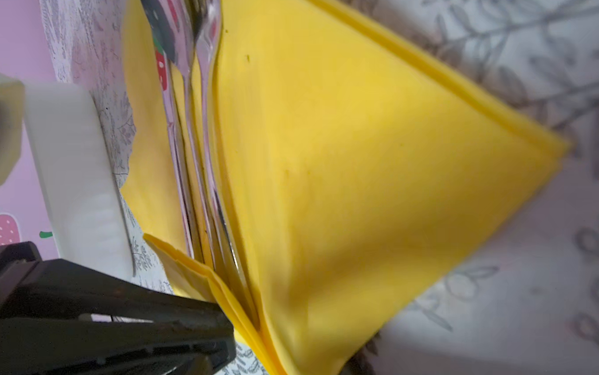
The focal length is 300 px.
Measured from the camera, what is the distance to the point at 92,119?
1.005 feet

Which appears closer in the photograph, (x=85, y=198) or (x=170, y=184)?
(x=170, y=184)

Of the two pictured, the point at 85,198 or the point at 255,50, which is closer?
the point at 255,50

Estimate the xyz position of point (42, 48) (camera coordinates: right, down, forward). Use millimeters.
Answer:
(-548, -277, 605)

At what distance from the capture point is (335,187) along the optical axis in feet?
0.253

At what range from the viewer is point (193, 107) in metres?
0.133

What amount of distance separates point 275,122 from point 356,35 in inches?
1.19

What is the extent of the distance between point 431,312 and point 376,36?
0.059 metres

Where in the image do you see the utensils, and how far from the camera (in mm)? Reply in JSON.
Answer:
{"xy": [207, 44], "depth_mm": 112}

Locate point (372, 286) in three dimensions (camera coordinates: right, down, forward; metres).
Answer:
(0.019, 0.024, 0.078)

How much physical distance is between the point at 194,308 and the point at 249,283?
1.00 inches

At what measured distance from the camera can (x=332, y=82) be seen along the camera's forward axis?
72 mm

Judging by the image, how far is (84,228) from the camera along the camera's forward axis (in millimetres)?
286

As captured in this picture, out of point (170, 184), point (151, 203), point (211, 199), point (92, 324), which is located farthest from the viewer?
point (151, 203)

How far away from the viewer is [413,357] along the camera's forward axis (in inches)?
3.01

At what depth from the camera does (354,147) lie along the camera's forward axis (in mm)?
71

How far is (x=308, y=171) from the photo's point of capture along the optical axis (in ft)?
0.266
